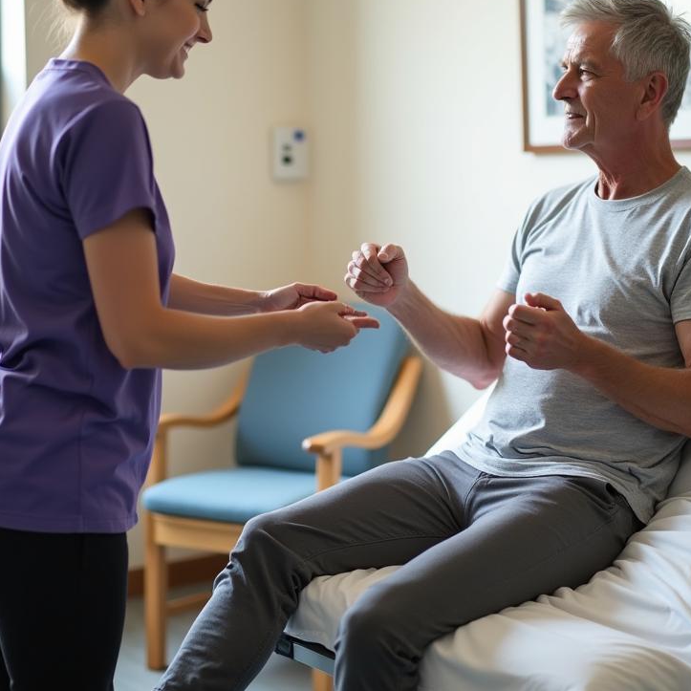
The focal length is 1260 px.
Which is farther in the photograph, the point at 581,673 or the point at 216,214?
the point at 216,214

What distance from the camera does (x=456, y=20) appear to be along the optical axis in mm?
3476

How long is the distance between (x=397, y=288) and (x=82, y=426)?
0.94 m

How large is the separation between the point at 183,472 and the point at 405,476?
1820mm

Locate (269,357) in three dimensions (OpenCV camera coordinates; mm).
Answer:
(-229, 37, 3796)

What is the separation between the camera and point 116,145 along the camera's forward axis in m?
1.50

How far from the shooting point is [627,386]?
6.81ft

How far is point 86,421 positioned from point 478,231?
80.6 inches

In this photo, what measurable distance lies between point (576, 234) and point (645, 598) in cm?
74

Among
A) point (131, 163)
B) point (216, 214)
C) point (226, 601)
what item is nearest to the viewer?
point (131, 163)

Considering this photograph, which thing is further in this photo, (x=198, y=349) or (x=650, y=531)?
(x=650, y=531)

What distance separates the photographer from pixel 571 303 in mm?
2306

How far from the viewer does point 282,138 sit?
4009mm

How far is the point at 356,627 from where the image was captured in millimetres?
1849

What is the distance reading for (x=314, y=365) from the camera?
12.2 ft

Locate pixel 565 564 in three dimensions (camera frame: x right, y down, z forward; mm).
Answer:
(349, 347, 2020)

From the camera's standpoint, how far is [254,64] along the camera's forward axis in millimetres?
3957

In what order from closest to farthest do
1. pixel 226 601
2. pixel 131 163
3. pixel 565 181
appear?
pixel 131 163 < pixel 226 601 < pixel 565 181

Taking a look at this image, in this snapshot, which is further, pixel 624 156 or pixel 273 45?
pixel 273 45

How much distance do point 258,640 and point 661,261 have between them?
928 mm

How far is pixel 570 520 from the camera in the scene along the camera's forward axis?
2049mm

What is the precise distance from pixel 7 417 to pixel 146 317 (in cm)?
23

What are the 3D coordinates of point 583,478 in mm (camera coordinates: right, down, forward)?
(398, 222, 2122)
